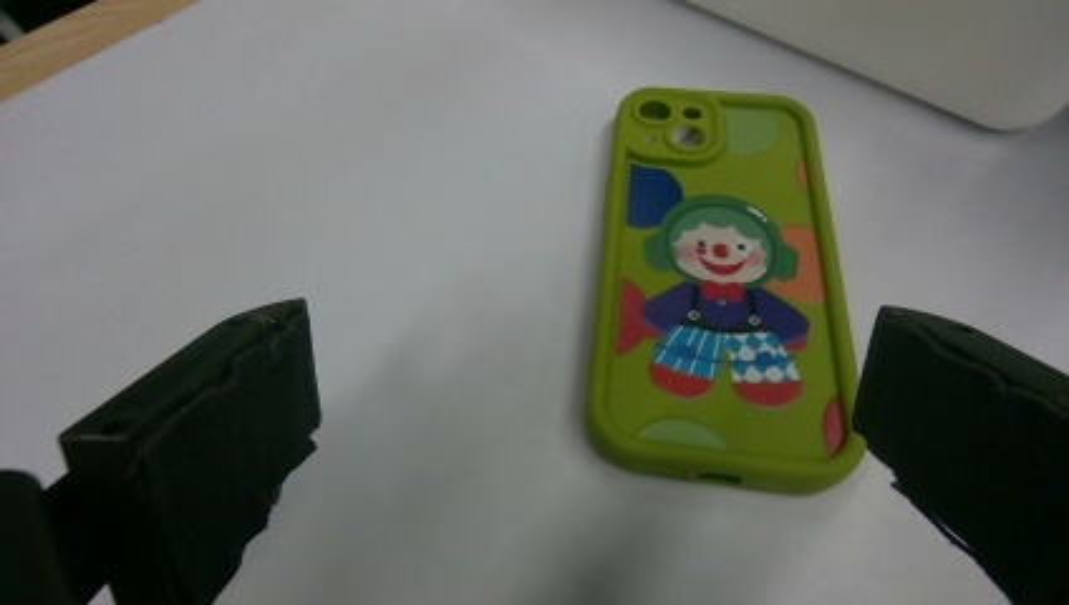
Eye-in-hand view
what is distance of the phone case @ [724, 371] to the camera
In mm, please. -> 157 mm
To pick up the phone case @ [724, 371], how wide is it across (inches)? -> 2.9 in
